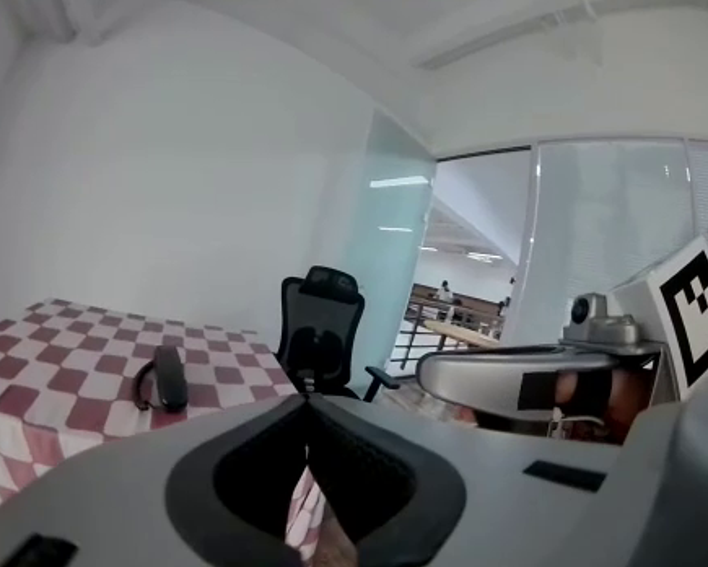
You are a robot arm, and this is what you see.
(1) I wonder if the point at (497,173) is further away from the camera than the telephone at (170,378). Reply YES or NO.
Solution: YES
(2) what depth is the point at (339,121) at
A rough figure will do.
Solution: 157 centimeters
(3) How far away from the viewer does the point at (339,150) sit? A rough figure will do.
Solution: 161 centimeters
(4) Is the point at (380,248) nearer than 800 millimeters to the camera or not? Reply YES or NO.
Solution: NO
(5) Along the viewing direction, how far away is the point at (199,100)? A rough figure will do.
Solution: 98 centimeters
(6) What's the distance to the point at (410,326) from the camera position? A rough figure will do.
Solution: 311 centimeters
